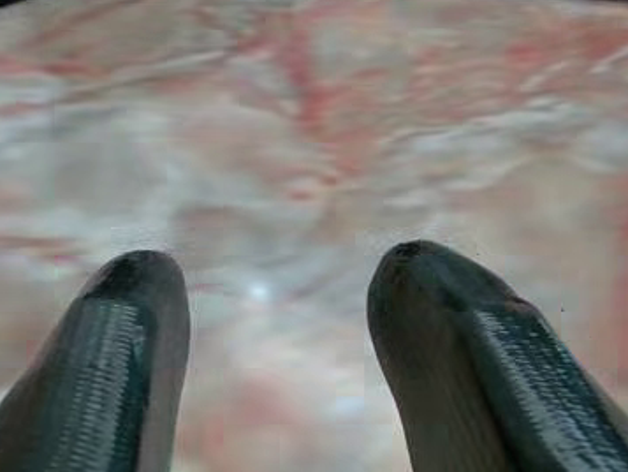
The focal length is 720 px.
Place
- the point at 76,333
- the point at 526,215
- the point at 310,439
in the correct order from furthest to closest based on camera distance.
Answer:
the point at 526,215
the point at 310,439
the point at 76,333

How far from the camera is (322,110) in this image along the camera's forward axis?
49.8 cm

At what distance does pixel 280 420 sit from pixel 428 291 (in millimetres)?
186

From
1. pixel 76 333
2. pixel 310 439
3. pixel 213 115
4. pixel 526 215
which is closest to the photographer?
pixel 76 333

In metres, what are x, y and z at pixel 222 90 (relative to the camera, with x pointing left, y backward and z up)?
(0.070, -0.542, 0.111)

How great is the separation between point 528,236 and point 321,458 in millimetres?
167

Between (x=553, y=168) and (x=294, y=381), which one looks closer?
(x=294, y=381)

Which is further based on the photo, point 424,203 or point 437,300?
point 424,203

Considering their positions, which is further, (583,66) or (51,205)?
(583,66)

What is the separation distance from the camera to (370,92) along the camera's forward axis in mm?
521

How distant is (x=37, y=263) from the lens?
13.73 inches

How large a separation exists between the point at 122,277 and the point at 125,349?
0.017 m

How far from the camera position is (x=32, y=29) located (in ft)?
2.517

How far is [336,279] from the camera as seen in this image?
0.330 metres

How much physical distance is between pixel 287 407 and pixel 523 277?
128mm

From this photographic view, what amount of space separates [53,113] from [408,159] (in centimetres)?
27.4

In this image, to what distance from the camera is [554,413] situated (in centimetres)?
6.5

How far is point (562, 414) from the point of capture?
0.064 meters

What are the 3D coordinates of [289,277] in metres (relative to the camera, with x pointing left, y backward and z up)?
(0.012, -0.332, -0.019)

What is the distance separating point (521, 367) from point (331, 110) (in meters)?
0.439

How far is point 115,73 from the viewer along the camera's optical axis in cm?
59.5

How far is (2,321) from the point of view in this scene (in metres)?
0.311

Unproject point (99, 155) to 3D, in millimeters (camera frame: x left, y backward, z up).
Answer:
(140, -453, 52)
